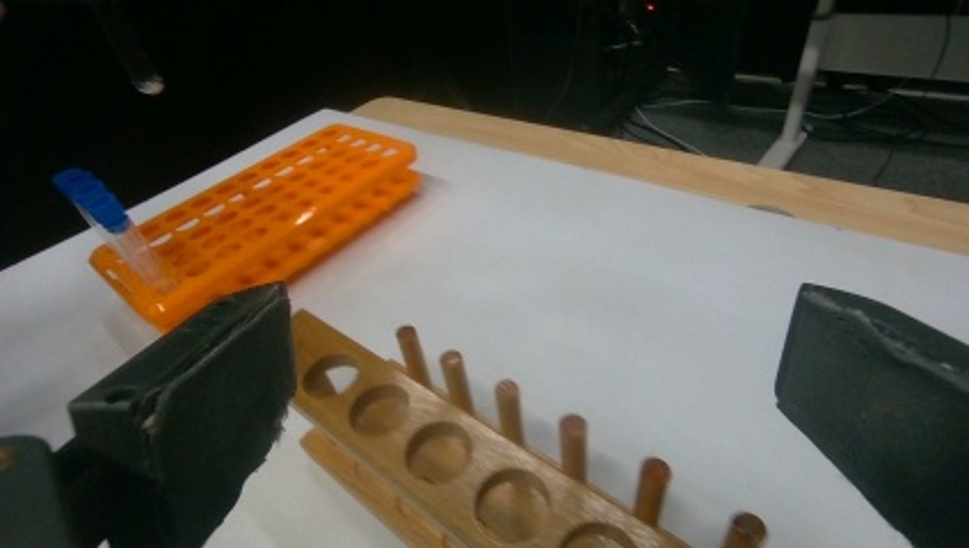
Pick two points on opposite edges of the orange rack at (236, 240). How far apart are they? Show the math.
Physical size ≈ 23.9 cm
Edge pixels: (125, 299), (412, 148)
Size in the image = √((412 - 125)² + (299 - 148)²) = 324 px
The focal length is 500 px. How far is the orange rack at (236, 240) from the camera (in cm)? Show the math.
Depth = focal length · physical size / size in the image = 500 · 23.9 / 324 = 36.9 cm
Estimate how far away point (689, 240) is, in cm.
35.7
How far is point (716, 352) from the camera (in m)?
0.282
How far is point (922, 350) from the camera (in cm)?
6.2
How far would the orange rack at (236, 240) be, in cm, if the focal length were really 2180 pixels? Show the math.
Depth = focal length · physical size / size in the image = 2180 · 23.9 / 324 = 160.8 cm
